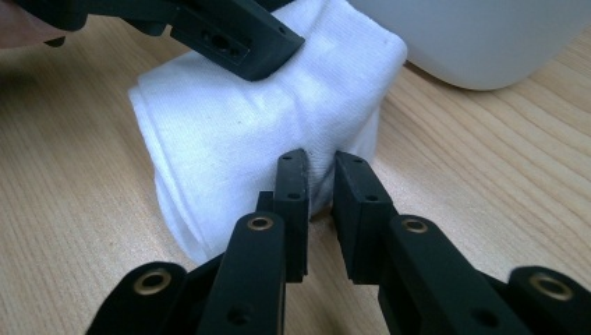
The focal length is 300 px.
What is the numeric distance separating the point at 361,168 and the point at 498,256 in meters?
0.062

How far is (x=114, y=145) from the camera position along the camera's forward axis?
131mm

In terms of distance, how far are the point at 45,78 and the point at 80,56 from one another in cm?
2.0

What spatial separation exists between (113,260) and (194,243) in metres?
0.038

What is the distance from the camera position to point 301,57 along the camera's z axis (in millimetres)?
109

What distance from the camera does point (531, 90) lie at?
0.136 meters

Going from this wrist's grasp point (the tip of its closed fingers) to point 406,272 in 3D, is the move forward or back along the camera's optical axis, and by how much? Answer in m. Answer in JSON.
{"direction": "back", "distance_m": 0.053}

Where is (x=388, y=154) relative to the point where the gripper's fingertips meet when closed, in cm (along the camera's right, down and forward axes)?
(2.9, -1.2, 1.1)

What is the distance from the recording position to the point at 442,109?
0.133 metres

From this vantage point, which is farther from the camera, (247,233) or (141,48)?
(141,48)

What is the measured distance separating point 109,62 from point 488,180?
0.183 metres

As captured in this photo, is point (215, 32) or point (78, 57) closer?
point (215, 32)

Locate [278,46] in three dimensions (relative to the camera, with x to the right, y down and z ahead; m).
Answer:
(-0.005, -0.039, 0.097)

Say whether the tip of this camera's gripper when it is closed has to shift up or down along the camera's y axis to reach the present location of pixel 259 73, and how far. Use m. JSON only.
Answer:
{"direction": "up", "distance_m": 0.042}

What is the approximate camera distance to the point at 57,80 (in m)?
0.149

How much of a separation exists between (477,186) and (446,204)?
1.5cm

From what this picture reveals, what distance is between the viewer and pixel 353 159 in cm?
9.4

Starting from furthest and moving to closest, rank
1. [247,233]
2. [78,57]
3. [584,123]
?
1. [78,57]
2. [584,123]
3. [247,233]

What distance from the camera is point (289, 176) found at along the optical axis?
0.085 m

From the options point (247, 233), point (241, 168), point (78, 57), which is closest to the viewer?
point (247, 233)

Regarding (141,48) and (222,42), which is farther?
(141,48)

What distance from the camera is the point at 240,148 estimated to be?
0.332ft

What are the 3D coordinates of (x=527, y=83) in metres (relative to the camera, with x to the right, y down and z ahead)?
(0.106, -0.038, 0.137)

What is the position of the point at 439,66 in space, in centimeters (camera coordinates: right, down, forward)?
(6.2, -4.3, 12.8)

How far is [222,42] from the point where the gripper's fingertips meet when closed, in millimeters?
64

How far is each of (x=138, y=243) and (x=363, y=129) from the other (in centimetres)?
9.2

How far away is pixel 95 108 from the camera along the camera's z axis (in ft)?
0.461
